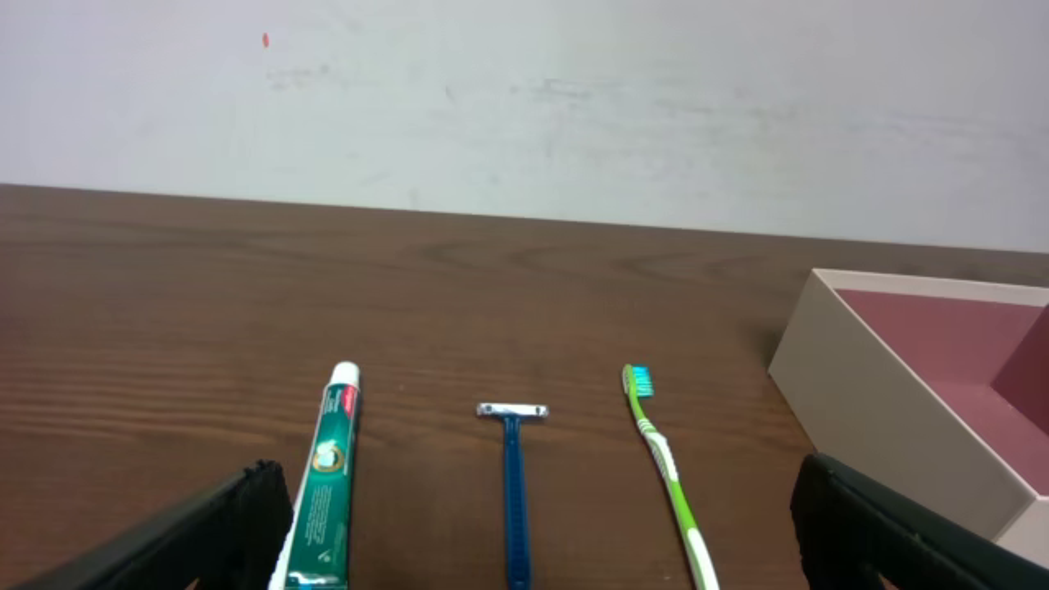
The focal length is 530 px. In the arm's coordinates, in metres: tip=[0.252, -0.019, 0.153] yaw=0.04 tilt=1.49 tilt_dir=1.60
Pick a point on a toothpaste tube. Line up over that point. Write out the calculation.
Toothpaste tube: pixel (325, 476)
Spot straight below the gripper: below the image
Offset right in the image ≈ -0.087 m
Offset up in the image ≈ 0.122 m
Image right, in the arm's axes = (cos(yaw), sin(yaw)) = (cos(0.04), sin(0.04)) = (0.999, 0.040)
Image up, in the arm's axes = (-sin(yaw), cos(yaw)) = (-0.040, 0.999)
Move = offset right × image right + offset up × image up = -0.087 × (0.999, 0.040) + 0.122 × (-0.040, 0.999) = (-0.092, 0.118) m
Target = tip + move = (0.252, -0.019) + (-0.092, 0.118) = (0.160, 0.099) m
Length of the move = √((-0.092)² + 0.118²) = 0.150 m
Already lined up (within 0.02 m)? 0.150 ≥ 0.02, so no
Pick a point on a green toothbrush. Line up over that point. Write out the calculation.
Green toothbrush: pixel (666, 467)
Spot straight below the gripper: below the image
Offset right in the image ≈ 0.100 m
Offset up in the image ≈ 0.151 m
Image right, in the arm's axes = (cos(yaw), sin(yaw)) = (cos(0.04), sin(0.04)) = (0.999, 0.040)
Image up, in the arm's axes = (-sin(yaw), cos(yaw)) = (-0.040, 0.999)
Move = offset right × image right + offset up × image up = 0.100 × (0.999, 0.040) + 0.151 × (-0.040, 0.999) = (0.094, 0.155) m
Target = tip + move = (0.252, -0.019) + (0.094, 0.155) = (0.346, 0.136) m
Length of the move = √(0.094² + 0.155²) = 0.181 m
Already lined up (within 0.02 m)? 0.181 ≥ 0.02, so no
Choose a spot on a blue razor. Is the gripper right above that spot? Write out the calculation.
Blue razor: pixel (512, 476)
Spot straight below the gripper: below the image
Offset right in the image ≈ 0.011 m
Offset up in the image ≈ 0.141 m
Image right, in the arm's axes = (cos(yaw), sin(yaw)) = (cos(0.04), sin(0.04)) = (0.999, 0.040)
Image up, in the arm's axes = (-sin(yaw), cos(yaw)) = (-0.040, 0.999)
Move = offset right × image right + offset up × image up = 0.011 × (0.999, 0.040) + 0.141 × (-0.040, 0.999) = (0.005, 0.141) m
Target = tip + move = (0.252, -0.019) + (0.005, 0.141) = (0.257, 0.122) m
Length of the move = √(0.005² + 0.141²) = 0.141 m
Lined up (within 0.02 m)? 0.141 ≥ 0.02, so no
